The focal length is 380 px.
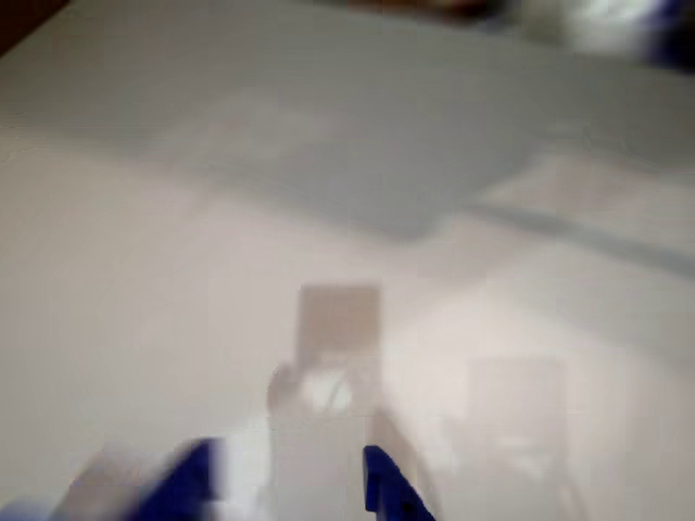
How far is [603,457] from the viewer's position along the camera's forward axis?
186mm

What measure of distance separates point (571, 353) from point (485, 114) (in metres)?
0.183

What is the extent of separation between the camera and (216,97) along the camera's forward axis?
12.77 inches

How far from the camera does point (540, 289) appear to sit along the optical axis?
226mm

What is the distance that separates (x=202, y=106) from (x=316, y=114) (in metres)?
0.100

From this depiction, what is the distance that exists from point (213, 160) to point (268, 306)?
134 mm

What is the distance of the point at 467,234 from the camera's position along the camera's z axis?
9.68 inches

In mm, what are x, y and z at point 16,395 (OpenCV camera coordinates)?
(-202, 80, 229)

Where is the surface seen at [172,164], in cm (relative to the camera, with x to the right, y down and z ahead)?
(-13.6, -7.9, 29.7)

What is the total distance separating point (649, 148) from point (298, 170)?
0.817 feet

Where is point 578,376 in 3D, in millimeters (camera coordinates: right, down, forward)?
(125, 59, 203)

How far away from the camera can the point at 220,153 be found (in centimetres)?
29.7

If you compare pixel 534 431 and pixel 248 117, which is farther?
pixel 248 117

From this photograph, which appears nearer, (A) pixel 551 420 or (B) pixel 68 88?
(A) pixel 551 420

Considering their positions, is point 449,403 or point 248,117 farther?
point 248,117

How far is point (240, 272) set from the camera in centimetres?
25.0

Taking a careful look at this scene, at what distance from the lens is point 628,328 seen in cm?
21.1

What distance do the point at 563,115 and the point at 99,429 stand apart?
0.371 metres

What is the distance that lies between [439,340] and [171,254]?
187 millimetres

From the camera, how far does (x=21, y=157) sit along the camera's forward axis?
0.316 metres

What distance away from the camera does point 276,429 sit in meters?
0.207
